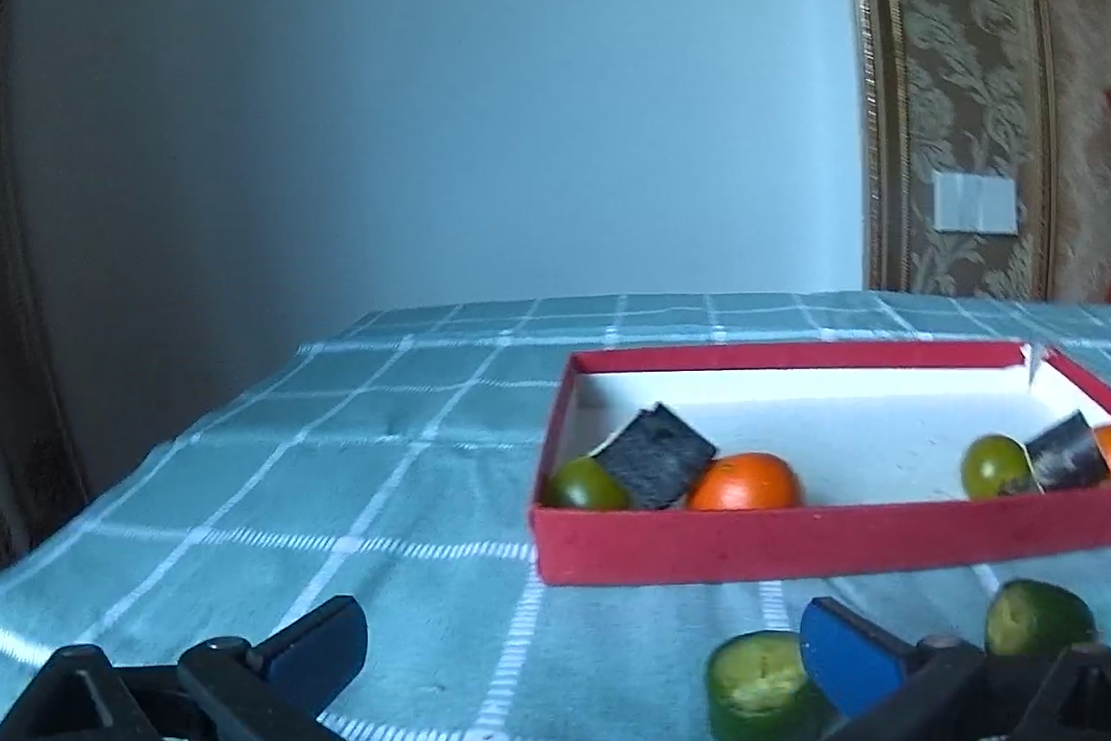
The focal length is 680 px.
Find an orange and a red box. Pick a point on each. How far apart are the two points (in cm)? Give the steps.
Orange: pixel (745, 479), depth ~ 24.0 cm
Red box: pixel (876, 425), depth ~ 36.0 cm
Offset across the image ~ 10.9 cm
Depth offset = 36.0 - 24.0 = 12.0 cm
Straight-line distance = sqrt(offset across the image**2 + depth offset**2) = sqrt(10.9**2 + 12.0**2) = 16.2 cm
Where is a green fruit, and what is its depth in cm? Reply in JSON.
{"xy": [1033, 618], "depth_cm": 17.5}
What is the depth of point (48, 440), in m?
0.79
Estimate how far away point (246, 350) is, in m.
0.86
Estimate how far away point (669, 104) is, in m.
0.83
